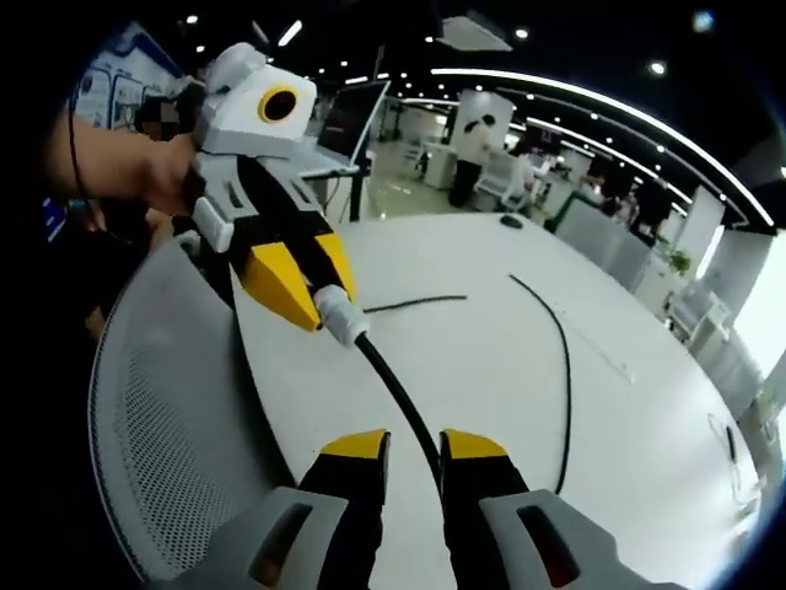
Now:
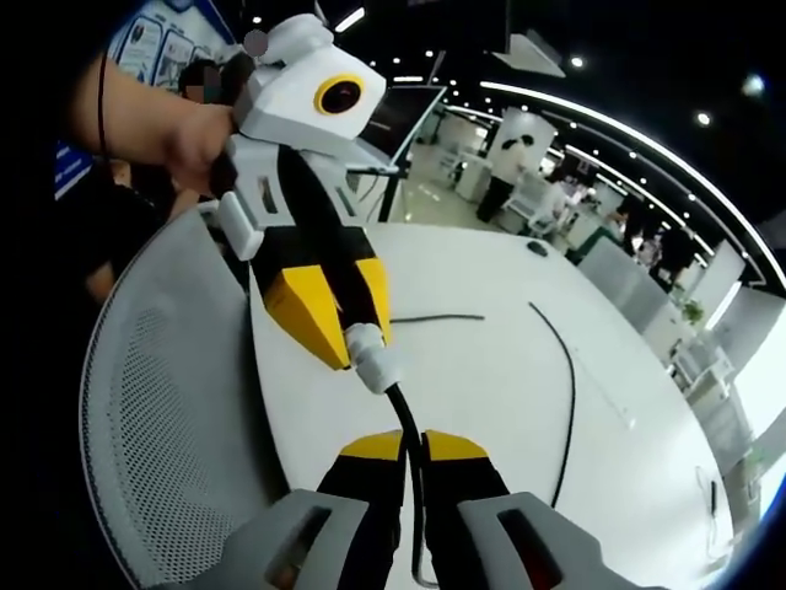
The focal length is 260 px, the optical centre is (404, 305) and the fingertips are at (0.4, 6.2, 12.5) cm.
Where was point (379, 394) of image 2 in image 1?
[351, 348]
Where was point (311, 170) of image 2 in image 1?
[266, 170]
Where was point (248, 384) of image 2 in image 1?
[245, 392]
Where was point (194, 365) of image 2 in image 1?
[192, 380]
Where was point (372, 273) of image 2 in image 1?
[331, 245]
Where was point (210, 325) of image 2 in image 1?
[202, 343]
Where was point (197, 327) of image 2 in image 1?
[190, 345]
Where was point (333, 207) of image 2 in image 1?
[289, 196]
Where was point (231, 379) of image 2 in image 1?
[228, 390]
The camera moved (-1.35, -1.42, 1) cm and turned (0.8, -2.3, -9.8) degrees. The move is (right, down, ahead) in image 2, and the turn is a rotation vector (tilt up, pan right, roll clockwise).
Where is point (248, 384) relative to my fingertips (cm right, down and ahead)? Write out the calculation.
Same point in image 1: (245, 392)
Lens distortion: too large to triangulate
Depth ~ 26.2 cm
Right of the camera ~ -18.8 cm
Down from the camera ~ 9.4 cm
From the fingertips = (right, down, depth) - fingertips = (-18.8, 9.4, 26.2) - (0.4, 6.2, 12.5) = (-19.2, 3.2, 13.7) cm
Between the fingers? no
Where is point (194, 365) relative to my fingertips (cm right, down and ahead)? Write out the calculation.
Same point in image 1: (192, 380)
Lens distortion: too large to triangulate
Depth ~ 19.2 cm
Right of the camera ~ -21.1 cm
Down from the camera ~ 6.0 cm
From the fingertips = (right, down, depth) - fingertips = (-21.1, 6.0, 19.2) - (0.4, 6.2, 12.5) = (-21.5, -0.2, 6.7) cm
Between the fingers? no
